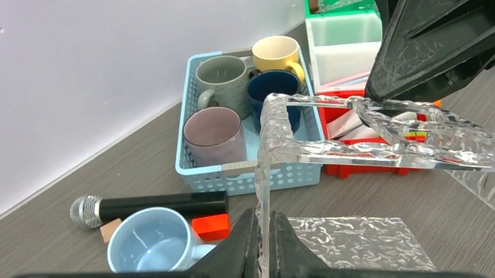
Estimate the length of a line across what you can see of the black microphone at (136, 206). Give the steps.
Real size ≈ 22.6 cm
Opposite edges: (70, 213), (227, 198)
Apparent size = √((227 − 70)² + (213 − 198)²) = 158 px
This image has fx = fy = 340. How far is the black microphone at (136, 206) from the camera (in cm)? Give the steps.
Distance = focal length × real size / apparent size = 340 × 22.6 / 158 = 48.6 cm
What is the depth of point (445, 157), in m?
0.108
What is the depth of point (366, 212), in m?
0.491
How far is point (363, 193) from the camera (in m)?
0.512
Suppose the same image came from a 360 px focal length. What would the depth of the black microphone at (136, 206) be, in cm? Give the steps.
Distance = focal length × real size / apparent size = 360 × 22.6 / 158 = 51.5 cm
